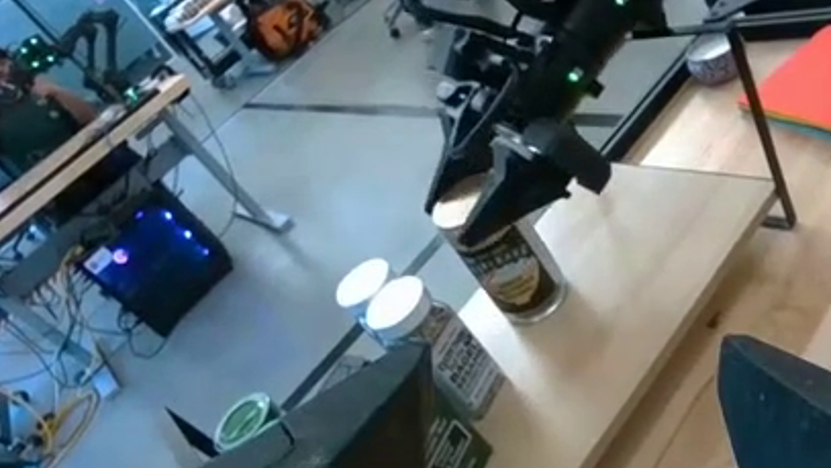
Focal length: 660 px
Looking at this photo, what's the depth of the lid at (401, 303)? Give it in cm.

43.1

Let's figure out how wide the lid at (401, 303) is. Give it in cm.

4.3

